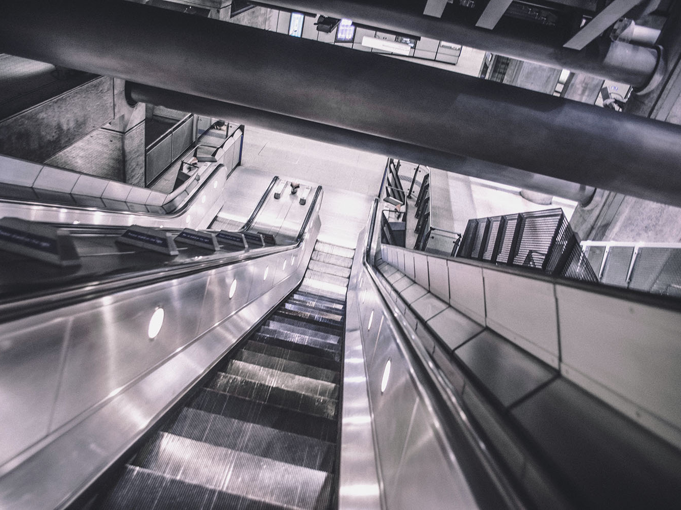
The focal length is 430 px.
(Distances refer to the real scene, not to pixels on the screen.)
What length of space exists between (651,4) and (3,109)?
32.5 ft

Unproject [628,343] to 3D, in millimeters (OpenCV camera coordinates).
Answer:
(1078, 331, 1636)

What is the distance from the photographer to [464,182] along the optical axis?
62.5 ft

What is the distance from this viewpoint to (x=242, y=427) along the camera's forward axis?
2928mm

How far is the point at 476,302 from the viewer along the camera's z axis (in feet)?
11.4

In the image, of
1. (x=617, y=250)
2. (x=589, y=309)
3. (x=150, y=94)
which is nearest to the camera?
(x=589, y=309)

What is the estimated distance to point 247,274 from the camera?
17.2 ft

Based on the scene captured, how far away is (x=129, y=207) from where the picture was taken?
7992 mm

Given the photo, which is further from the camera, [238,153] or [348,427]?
[238,153]

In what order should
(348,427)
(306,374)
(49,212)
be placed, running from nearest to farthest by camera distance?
(348,427) → (306,374) → (49,212)

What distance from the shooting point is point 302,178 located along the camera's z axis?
16.6 meters

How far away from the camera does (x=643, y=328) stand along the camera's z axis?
1.56 metres

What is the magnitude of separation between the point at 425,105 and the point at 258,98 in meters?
2.33

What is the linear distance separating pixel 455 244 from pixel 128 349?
9350 mm

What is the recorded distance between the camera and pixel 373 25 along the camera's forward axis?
6.56m

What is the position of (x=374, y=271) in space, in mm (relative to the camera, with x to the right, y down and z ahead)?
(531, 256, 6730)

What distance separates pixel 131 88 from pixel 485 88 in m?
8.08

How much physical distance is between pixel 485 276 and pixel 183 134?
1306 cm

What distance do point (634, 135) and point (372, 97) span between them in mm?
3457

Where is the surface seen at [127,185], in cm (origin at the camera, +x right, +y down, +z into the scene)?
(-441, -144, 870)

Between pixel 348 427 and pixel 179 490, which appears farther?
pixel 348 427

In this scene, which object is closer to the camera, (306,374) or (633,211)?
(306,374)

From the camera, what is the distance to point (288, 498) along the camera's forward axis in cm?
240
